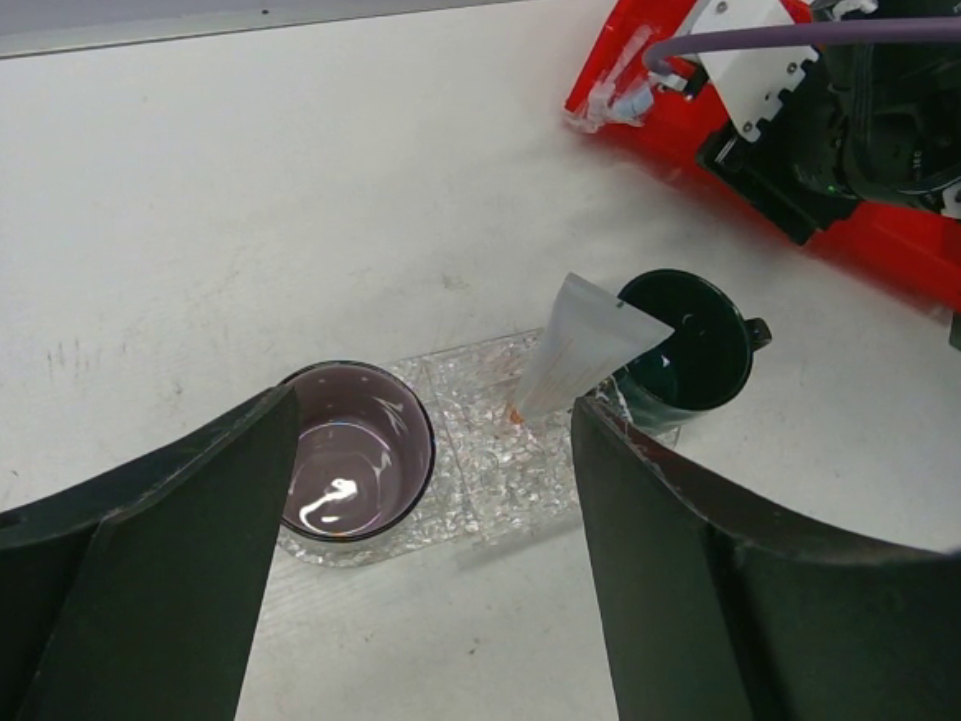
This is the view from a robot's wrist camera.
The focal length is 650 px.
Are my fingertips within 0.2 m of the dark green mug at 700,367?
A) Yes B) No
B)
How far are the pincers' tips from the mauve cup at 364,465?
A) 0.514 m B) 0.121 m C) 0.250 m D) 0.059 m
C)
